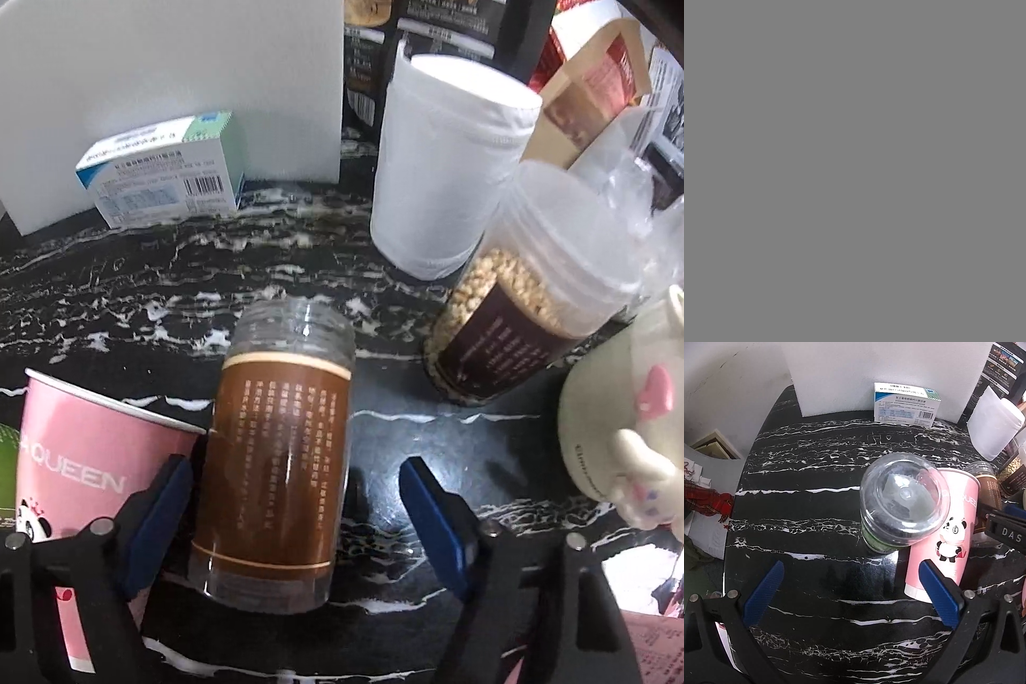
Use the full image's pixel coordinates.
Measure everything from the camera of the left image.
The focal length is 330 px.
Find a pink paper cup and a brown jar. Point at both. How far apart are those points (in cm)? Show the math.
Pink paper cup: at (93, 470), depth ≈ 9.1 cm
Brown jar: at (279, 470), depth ≈ 10.4 cm
Difference across the image ≈ 6.2 cm
Depth difference = 10.4 - 9.1 = 1.3 cm
Distance = sqrt(difference across the image^2 + depth difference^2) = sqrt(6.2^2 + 1.3^2) = 6.3 cm
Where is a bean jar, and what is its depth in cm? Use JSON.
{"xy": [510, 326], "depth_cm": 9.8}
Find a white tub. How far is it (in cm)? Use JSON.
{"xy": [453, 166], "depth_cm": 11.9}
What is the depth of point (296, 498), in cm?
10.2
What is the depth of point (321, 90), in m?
0.157
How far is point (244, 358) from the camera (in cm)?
12.1
